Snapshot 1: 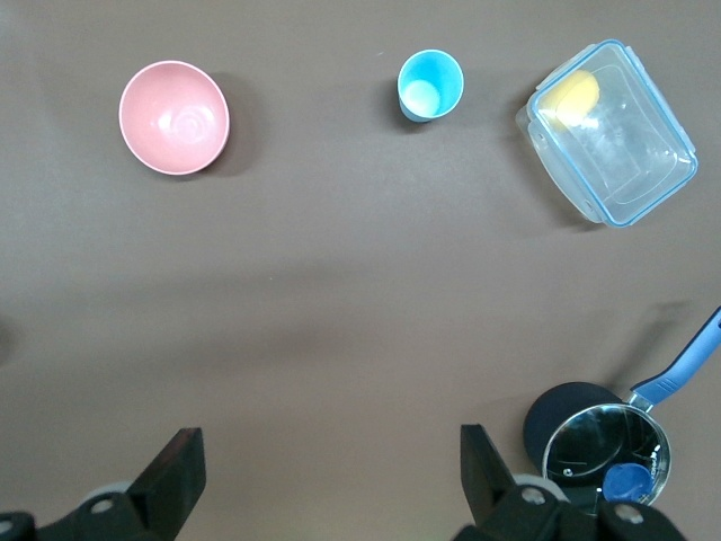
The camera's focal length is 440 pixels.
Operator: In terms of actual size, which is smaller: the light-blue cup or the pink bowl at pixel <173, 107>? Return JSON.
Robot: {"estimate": "light-blue cup"}
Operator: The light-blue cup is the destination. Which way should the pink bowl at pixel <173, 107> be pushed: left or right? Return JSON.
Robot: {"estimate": "right"}
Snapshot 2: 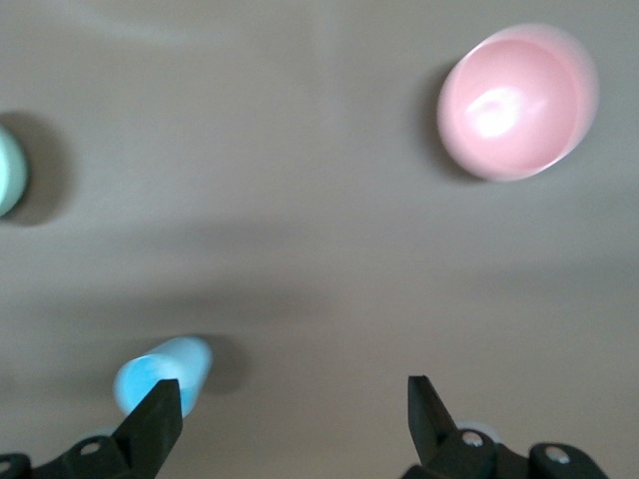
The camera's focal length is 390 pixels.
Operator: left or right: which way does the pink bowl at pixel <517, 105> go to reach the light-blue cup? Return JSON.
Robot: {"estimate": "left"}
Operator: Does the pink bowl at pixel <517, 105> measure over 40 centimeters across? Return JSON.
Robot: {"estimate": false}
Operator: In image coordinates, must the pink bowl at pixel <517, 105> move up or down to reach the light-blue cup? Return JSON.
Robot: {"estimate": "down"}
